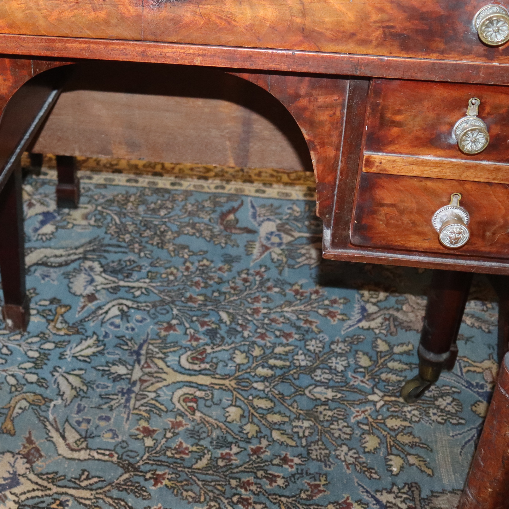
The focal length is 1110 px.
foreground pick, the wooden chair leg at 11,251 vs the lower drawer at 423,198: the lower drawer
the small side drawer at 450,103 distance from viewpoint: 1.08 metres
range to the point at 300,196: 2.28 metres
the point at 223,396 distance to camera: 1.66 metres
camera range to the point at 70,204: 2.19 metres
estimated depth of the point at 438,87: 1.07 metres
